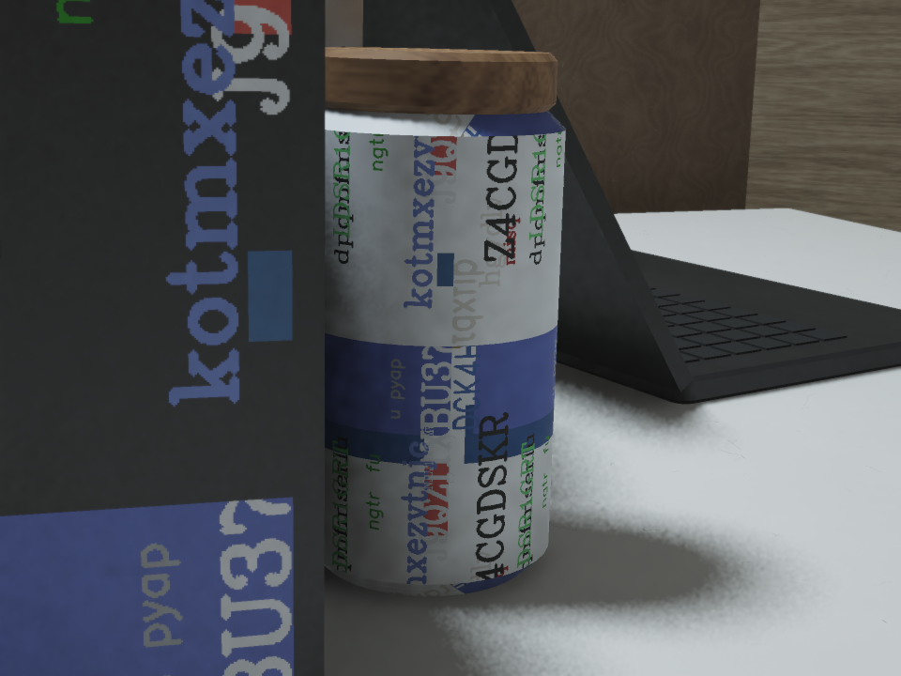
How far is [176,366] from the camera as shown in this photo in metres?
0.229

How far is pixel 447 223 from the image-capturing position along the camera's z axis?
33.2 cm

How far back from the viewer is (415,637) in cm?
33.6

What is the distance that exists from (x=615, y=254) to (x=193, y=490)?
0.999ft

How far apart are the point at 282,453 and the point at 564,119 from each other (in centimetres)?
27.8

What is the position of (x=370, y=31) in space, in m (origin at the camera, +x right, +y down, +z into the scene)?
(-0.033, -0.124, 0.541)

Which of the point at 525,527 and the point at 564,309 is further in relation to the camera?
the point at 564,309

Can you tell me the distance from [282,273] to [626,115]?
101.9 centimetres

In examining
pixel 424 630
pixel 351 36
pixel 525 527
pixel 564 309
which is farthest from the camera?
pixel 564 309

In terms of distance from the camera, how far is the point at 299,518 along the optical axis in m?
0.240

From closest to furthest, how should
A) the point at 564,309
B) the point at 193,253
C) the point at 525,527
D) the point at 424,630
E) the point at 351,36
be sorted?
the point at 193,253, the point at 424,630, the point at 525,527, the point at 351,36, the point at 564,309

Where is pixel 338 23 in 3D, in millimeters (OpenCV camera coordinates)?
(-33, -92, 389)

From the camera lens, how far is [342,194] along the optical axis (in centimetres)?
33.8

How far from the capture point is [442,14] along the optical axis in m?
0.488

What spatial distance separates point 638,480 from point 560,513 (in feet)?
0.147

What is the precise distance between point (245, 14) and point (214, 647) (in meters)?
0.112

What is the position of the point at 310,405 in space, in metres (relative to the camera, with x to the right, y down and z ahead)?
(-0.025, 0.012, 0.236)

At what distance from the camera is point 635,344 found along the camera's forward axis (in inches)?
21.60

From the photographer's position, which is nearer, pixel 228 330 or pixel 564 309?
pixel 228 330

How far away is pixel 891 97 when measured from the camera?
3074 millimetres

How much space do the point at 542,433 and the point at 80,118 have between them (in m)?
0.181

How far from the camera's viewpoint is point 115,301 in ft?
0.733
